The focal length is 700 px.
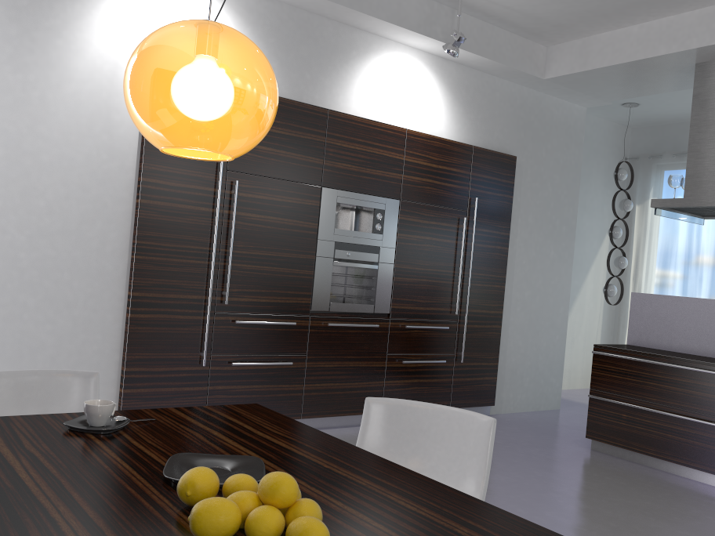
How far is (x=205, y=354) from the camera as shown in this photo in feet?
15.7

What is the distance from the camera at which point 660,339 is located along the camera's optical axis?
5.69 m

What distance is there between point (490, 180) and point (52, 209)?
3844mm

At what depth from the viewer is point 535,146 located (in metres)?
6.92

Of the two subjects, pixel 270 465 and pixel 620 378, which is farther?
pixel 620 378

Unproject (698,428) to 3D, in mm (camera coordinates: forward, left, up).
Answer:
(4927, -2405, -1132)

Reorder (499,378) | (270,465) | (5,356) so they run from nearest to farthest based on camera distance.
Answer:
(270,465) < (5,356) < (499,378)

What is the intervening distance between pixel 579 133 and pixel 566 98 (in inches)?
18.2

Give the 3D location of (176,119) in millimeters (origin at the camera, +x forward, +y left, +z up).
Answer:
(1501, 391, 321)

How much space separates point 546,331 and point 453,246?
167 cm

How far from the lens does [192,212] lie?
472 centimetres

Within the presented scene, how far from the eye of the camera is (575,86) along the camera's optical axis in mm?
6629

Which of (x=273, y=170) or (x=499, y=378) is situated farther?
(x=499, y=378)

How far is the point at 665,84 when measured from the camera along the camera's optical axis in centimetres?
632

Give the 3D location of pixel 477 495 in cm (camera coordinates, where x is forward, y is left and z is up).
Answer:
(240, -41, -79)

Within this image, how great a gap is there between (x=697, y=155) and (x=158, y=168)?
4185mm

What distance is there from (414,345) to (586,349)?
396 centimetres

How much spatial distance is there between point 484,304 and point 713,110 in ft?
8.12

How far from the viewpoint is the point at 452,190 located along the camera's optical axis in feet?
20.3

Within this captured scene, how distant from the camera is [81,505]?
1.35 meters

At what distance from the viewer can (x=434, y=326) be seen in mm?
6140

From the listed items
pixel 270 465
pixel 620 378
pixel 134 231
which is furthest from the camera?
pixel 620 378

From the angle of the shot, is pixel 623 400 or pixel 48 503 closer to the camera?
pixel 48 503
